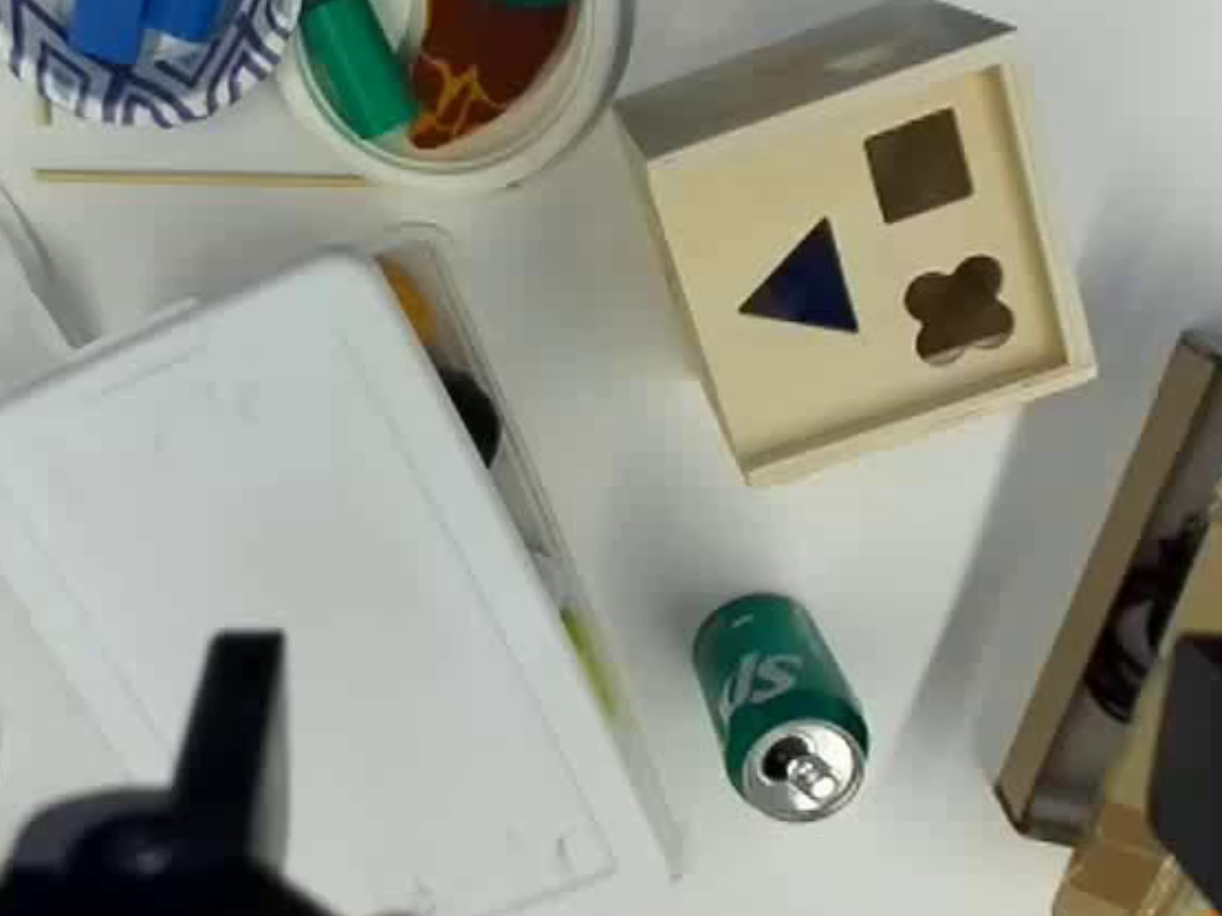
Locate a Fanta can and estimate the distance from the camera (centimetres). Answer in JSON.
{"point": null, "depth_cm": null}

I need the width of the green can. (Unit: centimetres) Answer in JSON.
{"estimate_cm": 6.6}

Find the lidded bin. Give the pixel, then the depth in centimetres. Answer in JSON.
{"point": [293, 571], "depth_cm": 68.4}

